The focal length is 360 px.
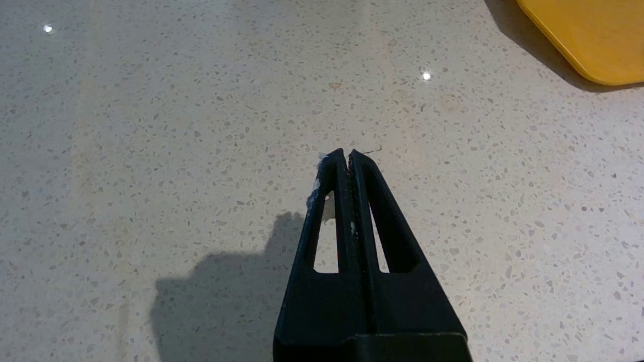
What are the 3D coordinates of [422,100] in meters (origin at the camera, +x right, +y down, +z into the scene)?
(0.073, -0.059, 0.263)

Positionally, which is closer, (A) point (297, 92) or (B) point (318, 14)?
(A) point (297, 92)

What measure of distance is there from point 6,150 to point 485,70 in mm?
346

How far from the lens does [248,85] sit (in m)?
0.263

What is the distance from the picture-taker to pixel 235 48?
0.909 ft

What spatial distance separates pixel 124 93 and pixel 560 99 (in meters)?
0.320

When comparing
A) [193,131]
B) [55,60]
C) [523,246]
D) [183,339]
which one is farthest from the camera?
[55,60]

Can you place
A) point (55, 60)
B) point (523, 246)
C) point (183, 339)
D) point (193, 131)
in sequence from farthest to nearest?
1. point (55, 60)
2. point (193, 131)
3. point (523, 246)
4. point (183, 339)

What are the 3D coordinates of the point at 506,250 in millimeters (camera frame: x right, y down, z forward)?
(112, 42, 221)

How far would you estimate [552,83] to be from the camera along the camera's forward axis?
27.4 cm

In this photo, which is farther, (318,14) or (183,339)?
(318,14)

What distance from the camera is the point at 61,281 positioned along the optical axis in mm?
204

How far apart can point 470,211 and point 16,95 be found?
327 mm

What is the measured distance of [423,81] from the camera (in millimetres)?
270

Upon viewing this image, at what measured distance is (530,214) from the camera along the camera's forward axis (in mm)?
231

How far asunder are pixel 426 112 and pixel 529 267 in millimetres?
119

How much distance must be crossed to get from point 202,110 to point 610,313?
283 mm

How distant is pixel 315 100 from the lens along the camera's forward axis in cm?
26.0

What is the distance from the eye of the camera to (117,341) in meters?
0.193

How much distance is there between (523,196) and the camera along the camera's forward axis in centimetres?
23.6

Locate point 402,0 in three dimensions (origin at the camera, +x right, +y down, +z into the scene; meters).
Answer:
(0.068, -0.153, 0.304)

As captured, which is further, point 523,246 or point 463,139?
point 463,139

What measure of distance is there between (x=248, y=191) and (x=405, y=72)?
14.8 cm
